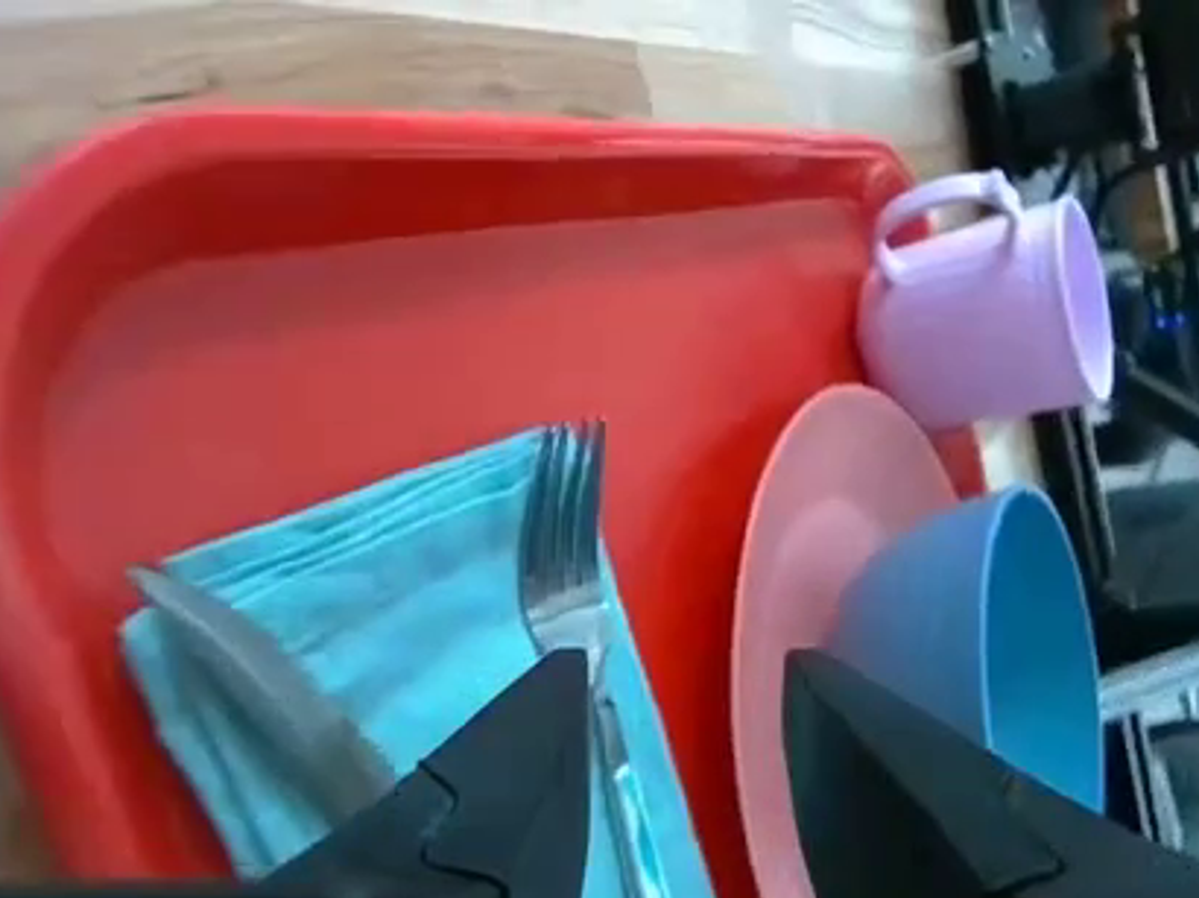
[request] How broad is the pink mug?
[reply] 114 millimeters.
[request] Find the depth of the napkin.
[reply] 201 millimeters.
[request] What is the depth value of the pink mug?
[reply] 379 millimeters.
